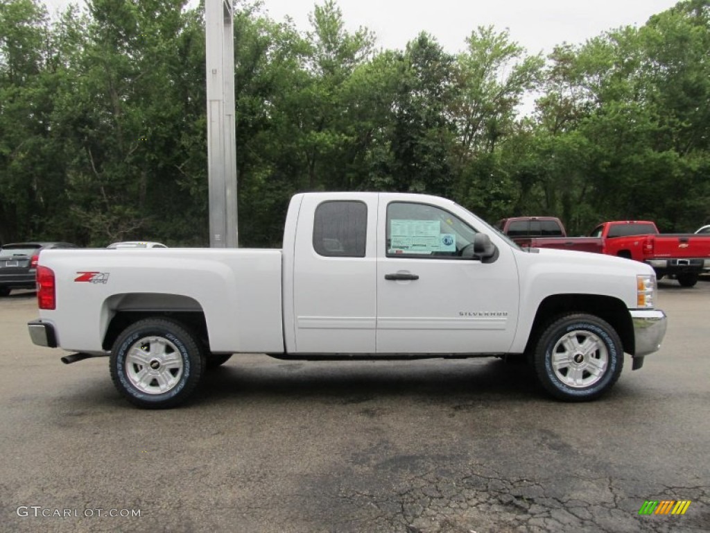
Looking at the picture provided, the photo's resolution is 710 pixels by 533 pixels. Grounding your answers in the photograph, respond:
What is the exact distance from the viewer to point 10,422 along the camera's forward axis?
15.1 feet

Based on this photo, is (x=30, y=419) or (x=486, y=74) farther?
(x=486, y=74)

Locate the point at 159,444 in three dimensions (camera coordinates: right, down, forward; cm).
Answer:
(-148, 135, 411)

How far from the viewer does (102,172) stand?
23578 mm

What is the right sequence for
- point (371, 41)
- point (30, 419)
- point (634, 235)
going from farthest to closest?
point (371, 41) → point (634, 235) → point (30, 419)

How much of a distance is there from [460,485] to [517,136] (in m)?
29.8

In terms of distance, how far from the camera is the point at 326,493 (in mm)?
3314

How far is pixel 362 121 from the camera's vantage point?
86.5ft

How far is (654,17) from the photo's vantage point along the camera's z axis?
103 ft

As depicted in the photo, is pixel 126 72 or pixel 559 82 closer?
pixel 126 72

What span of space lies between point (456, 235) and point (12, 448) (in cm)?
397

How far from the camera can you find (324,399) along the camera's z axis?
5238 millimetres

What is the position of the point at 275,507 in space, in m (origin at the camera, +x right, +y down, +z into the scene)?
(-0.46, 1.40, 3.16)

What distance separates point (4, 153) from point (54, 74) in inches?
171

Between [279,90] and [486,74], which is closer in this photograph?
[279,90]

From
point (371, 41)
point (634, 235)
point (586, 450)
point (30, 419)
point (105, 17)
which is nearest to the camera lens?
point (586, 450)

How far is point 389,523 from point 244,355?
472 cm

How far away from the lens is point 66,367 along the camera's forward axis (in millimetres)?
6668

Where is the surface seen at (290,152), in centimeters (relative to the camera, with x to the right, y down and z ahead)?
(-311, -553, 2623)

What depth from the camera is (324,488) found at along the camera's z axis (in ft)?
11.1

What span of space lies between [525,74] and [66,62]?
79.4 feet

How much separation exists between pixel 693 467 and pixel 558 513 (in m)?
1.23

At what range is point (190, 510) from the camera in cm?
313
